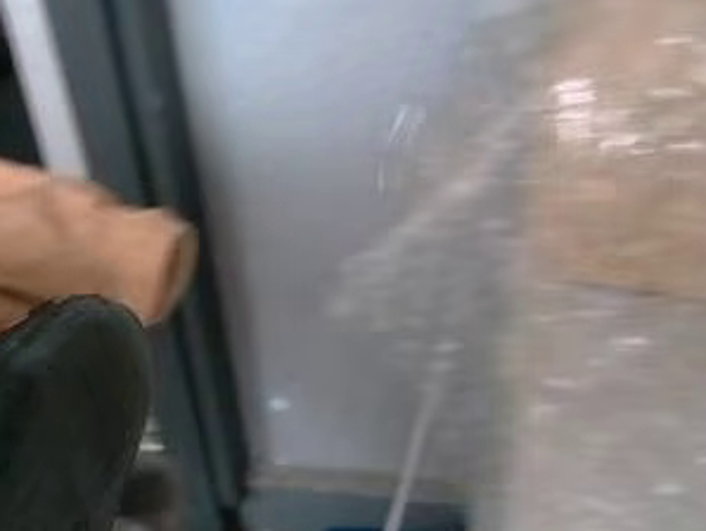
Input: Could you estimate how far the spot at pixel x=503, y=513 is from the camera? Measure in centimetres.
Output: ~23.2 centimetres
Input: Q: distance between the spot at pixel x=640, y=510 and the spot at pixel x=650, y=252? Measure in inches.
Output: ~2.6 inches
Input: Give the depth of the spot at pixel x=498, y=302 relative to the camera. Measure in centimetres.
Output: ~20.3 centimetres
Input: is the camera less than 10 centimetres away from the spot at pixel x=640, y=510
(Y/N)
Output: N
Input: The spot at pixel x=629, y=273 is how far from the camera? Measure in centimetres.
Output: ~18.3 centimetres
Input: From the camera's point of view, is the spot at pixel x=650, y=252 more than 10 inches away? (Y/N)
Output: N
